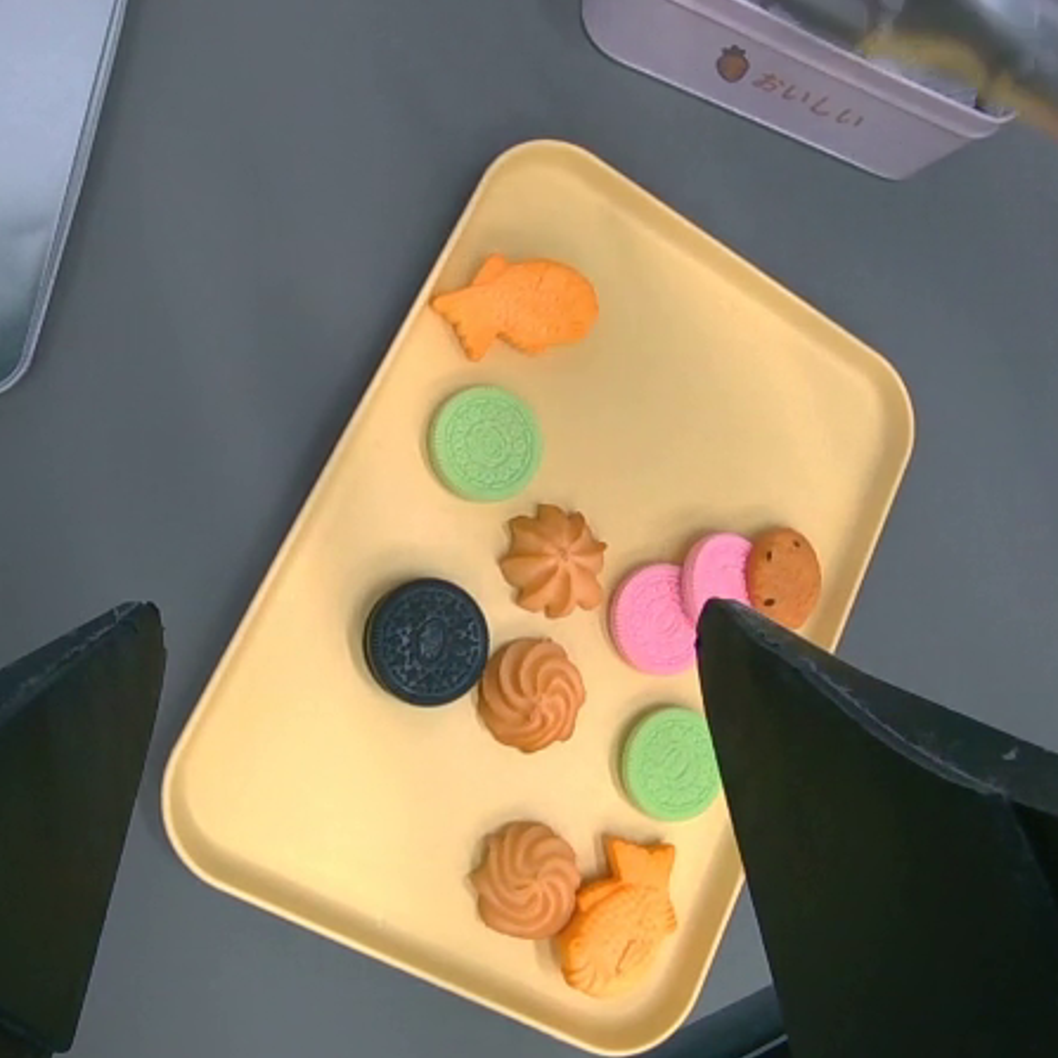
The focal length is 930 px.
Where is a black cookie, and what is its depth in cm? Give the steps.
Pixel: (424, 640)
Opposite edges: (426, 578), (426, 706)
Size in pixels = 706 − 578 = 128 px
True size ≈ 4.5 cm
Depth = focal length × true size ÷ size in pixels = 930 × 4.5 ÷ 128 = 32.7 cm
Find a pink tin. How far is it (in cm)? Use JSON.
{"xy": [789, 67], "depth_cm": 36.7}
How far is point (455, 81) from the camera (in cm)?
36.6
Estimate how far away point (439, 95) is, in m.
0.36
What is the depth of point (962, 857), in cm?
7.4
